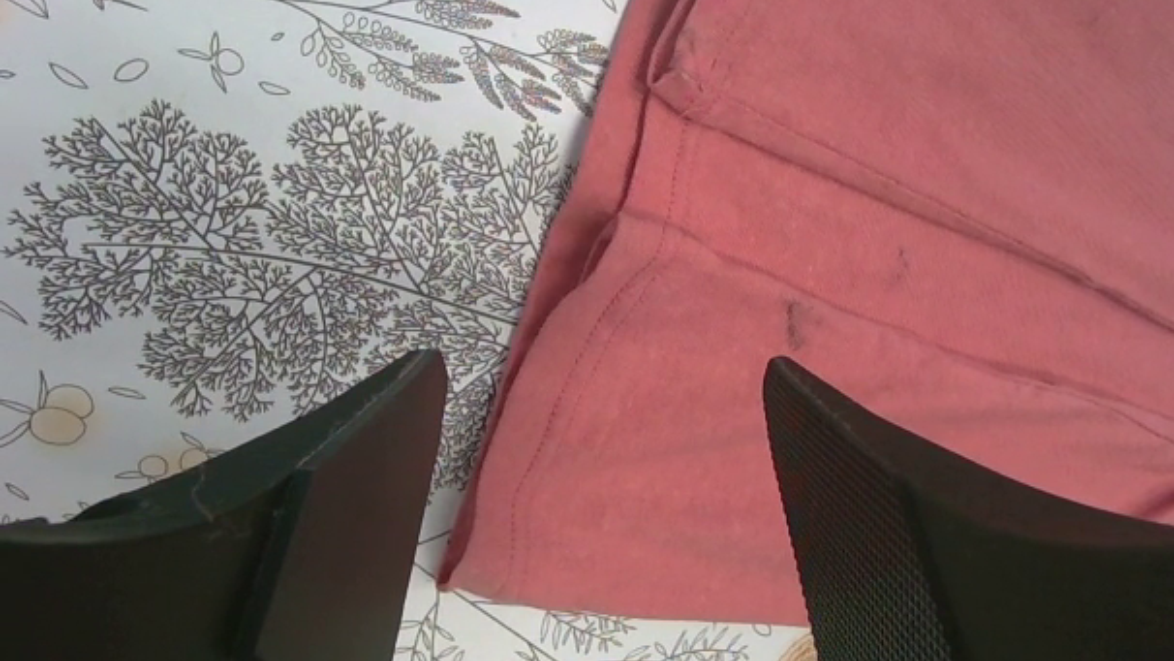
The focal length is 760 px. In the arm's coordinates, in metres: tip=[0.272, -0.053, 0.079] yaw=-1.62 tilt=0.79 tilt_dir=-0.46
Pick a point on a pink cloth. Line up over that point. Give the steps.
Pink cloth: at (915, 142)
Going straight down, the gripper lands at: (511, 309)
Offset right in the picture ≈ 0.133 m
Offset up in the picture ≈ 0.047 m
Picture right, in the arm's axes = (cos(yaw), sin(yaw)) = (cos(-1.62), sin(-1.62)) = (-0.049, -0.999)
Picture up, in the arm's axes = (-sin(yaw), cos(yaw)) = (0.999, -0.049)
Move = offset right × picture right + offset up × picture up = 0.133 × (-0.049, -0.999) + 0.047 × (0.999, -0.049) = (0.040, -0.135) m
New position = tip + move = (0.272, -0.053) + (0.040, -0.135) = (0.312, -0.188) m
Distance to move = √(0.040² + (-0.135)²) = 0.141 m
Lined up to begin with (within 0.02 m)? 0.141 ≥ 0.02, so no
